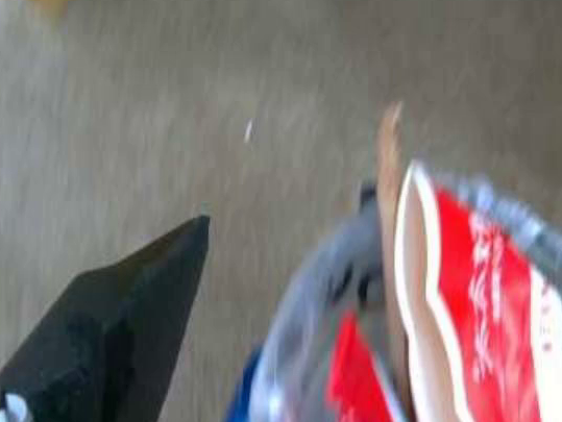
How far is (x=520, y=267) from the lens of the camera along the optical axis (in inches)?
10.34

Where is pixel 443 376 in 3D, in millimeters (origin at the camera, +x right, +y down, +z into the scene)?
(73, 56, 217)

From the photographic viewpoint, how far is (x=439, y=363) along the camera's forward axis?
0.718ft

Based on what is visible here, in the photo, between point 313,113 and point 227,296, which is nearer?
point 227,296

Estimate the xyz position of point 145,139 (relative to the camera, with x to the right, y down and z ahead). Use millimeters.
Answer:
(-134, -54, 550)

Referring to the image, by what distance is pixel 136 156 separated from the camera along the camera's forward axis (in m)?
0.541

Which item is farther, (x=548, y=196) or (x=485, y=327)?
(x=548, y=196)

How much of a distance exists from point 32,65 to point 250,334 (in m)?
0.297

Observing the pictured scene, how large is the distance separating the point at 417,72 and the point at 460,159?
0.110 m

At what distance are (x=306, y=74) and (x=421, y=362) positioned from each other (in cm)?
44.9

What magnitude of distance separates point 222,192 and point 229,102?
0.289 feet

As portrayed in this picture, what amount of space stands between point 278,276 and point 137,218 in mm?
141

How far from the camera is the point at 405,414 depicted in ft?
0.730

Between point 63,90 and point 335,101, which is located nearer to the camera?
point 63,90

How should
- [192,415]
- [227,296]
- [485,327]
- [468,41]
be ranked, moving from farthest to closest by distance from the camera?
[468,41] > [227,296] > [192,415] > [485,327]

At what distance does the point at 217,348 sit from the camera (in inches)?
19.07

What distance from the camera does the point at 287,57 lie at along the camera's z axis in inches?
25.04

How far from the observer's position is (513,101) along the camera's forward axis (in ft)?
2.315

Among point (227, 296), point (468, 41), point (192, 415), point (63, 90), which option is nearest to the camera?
point (192, 415)

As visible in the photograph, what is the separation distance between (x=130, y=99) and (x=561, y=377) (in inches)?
18.12

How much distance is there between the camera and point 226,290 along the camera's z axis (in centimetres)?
50.7

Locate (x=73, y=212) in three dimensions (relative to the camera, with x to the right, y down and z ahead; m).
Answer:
(-0.188, 0.002, 0.506)

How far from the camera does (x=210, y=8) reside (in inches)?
25.07
